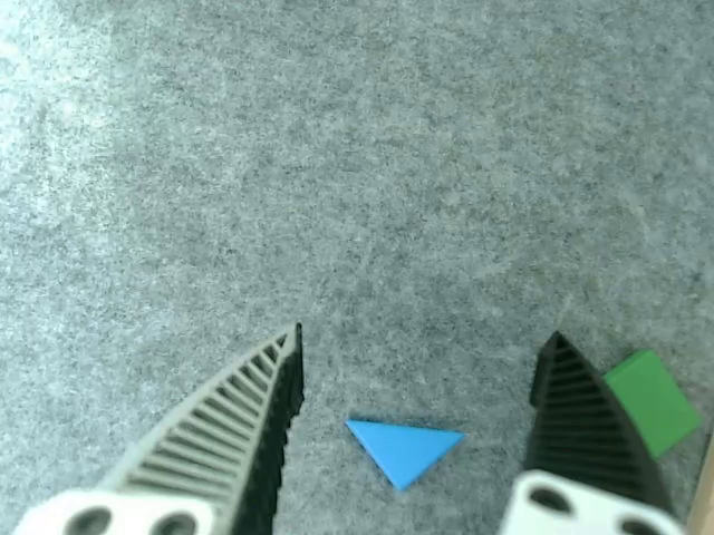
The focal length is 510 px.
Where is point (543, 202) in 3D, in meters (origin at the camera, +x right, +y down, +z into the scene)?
(0.076, -0.024, 0.196)

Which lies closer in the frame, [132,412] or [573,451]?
[573,451]

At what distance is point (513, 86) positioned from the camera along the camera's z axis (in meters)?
0.193

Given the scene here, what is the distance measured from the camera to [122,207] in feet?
0.610

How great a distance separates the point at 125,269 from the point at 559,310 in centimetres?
16.4

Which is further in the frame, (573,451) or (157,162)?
(157,162)

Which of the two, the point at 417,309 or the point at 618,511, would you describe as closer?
the point at 618,511

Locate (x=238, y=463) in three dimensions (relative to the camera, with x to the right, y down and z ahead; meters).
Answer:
(-0.018, 0.033, 0.084)

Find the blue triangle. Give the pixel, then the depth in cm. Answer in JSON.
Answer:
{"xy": [402, 449], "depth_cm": 17.9}

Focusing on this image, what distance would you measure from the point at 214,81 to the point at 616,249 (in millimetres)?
166

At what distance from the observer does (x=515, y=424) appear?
0.634 feet

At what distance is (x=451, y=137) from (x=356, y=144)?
0.036m

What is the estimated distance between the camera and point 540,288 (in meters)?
0.196

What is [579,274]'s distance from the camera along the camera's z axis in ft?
0.648

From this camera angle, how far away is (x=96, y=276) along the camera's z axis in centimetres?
18.5

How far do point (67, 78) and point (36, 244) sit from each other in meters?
0.062

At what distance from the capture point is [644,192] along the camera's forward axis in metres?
0.195

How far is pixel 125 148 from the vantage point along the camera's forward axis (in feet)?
0.611
